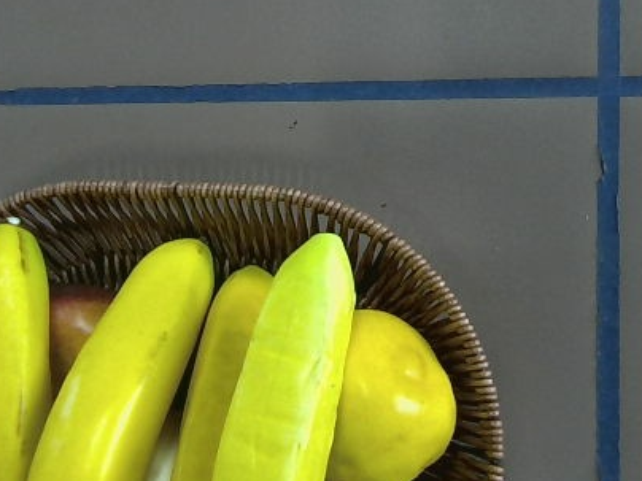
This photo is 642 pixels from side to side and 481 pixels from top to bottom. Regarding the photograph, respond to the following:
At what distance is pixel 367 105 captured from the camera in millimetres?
376

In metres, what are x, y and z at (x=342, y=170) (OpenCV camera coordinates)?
(0.011, -0.036, 0.377)

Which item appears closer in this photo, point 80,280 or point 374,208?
point 374,208

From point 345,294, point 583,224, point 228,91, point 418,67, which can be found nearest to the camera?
point 345,294

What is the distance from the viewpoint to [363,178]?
37.5 centimetres

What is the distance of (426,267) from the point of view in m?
0.32

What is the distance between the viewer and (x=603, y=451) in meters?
0.34

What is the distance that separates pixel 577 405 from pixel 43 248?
10.97 inches

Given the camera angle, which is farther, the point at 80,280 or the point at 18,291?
the point at 80,280

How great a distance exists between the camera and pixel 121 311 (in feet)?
1.04

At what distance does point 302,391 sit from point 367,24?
0.662 feet

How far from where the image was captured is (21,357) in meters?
0.31

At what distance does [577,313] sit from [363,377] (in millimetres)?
118

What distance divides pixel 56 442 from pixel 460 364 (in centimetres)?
16.5

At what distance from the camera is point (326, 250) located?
29.7 cm

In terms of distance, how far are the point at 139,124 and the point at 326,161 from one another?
0.11 meters

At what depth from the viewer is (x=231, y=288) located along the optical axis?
33.9 cm

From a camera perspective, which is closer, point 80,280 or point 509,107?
point 509,107

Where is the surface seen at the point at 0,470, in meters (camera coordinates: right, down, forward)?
(-0.123, 0.088, 0.295)

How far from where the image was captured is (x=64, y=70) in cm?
42.0

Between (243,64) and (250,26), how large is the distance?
2.1 cm

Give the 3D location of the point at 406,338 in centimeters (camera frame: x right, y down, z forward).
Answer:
(3.6, 4.2, 31.5)

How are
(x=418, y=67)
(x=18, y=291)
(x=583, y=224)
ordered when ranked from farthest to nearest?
(x=418, y=67)
(x=583, y=224)
(x=18, y=291)
